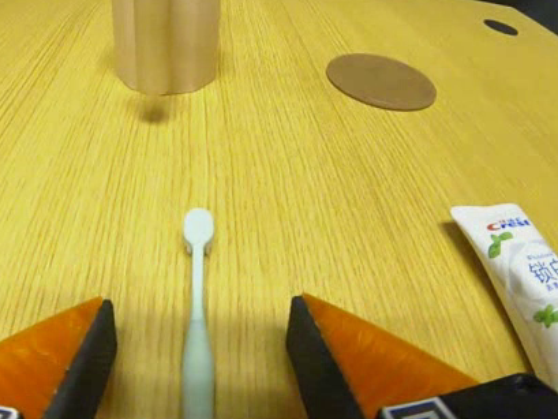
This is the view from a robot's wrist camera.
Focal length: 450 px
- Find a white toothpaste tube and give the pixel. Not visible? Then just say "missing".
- x=542, y=305
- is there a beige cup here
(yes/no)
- yes
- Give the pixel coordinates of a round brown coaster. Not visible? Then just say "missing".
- x=381, y=82
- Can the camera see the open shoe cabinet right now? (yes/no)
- no
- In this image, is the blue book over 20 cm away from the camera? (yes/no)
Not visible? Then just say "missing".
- missing
